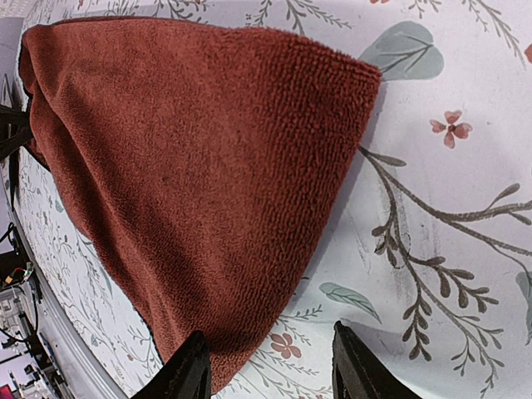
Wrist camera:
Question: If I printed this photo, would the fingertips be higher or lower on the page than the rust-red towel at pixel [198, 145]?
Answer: lower

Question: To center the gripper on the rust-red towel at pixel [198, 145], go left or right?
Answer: left

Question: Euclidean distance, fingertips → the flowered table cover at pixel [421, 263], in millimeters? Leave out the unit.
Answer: 59

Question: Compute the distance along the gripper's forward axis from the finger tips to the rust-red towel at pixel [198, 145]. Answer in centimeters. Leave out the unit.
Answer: 3.5

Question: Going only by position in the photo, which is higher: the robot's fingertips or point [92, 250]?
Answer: point [92, 250]

